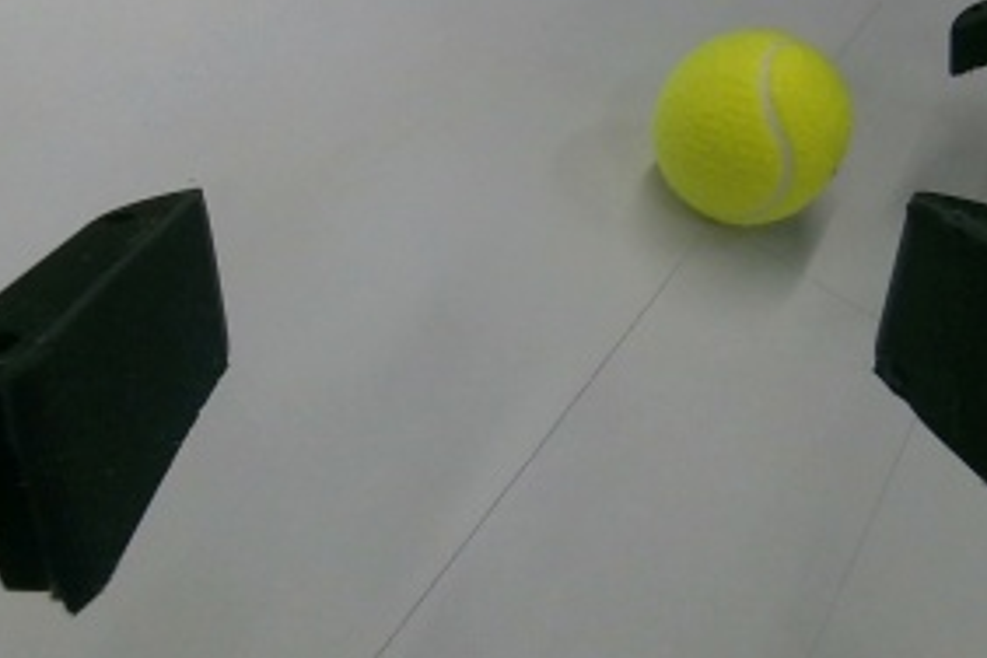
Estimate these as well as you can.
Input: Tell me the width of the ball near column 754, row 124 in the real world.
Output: 6.2 centimetres.
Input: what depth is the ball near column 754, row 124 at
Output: 23.9 centimetres.
